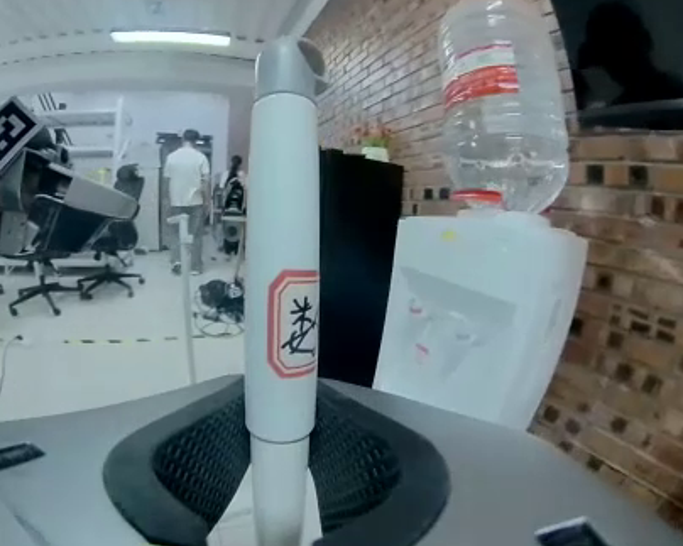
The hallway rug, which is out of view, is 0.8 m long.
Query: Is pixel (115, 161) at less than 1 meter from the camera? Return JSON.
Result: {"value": false}
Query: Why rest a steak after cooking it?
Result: So its juices redistribute.
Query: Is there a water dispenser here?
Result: Yes, on the right.
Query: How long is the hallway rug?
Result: 0.8 m
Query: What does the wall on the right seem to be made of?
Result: Brick.
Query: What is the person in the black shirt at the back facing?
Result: The standing person's shirt is white, and they face away from the camera.
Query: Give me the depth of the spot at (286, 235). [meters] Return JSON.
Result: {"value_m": 0.08}
